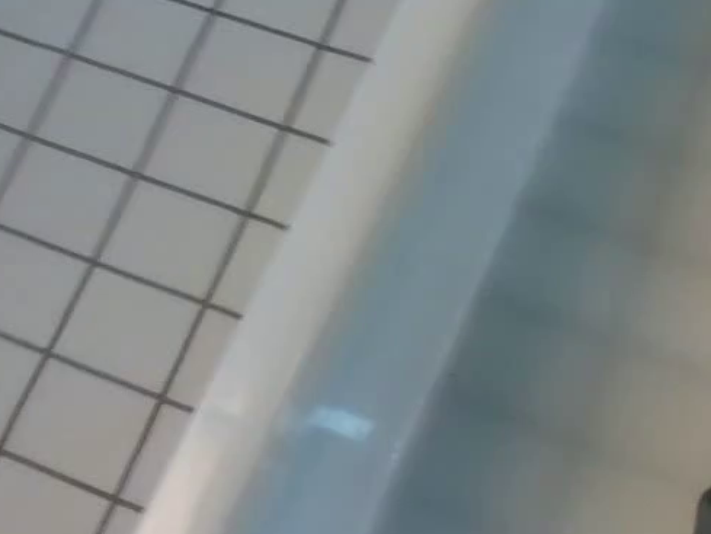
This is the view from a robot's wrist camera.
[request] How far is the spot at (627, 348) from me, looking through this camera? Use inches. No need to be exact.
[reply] 19 inches.
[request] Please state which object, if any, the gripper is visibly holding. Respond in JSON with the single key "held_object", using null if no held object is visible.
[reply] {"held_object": null}
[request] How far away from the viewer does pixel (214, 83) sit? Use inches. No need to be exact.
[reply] 21 inches.
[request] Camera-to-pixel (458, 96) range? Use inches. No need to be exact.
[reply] 15 inches.
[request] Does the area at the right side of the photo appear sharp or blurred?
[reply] Blurred
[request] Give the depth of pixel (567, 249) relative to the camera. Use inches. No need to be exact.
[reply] 20 inches.
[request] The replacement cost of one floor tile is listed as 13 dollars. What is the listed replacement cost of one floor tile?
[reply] 13 dollars
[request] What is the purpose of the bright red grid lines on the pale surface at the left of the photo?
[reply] The grid lines on the pale surface are dark grey, not bright red.
